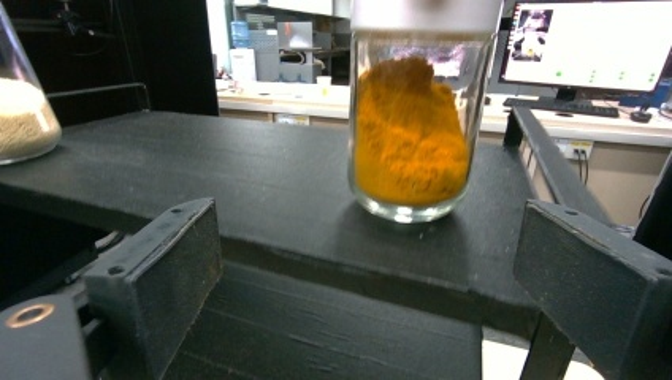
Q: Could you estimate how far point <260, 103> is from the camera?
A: 1549 millimetres
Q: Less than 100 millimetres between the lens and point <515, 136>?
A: No
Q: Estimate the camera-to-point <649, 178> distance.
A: 1370 millimetres
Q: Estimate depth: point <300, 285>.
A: 353 millimetres
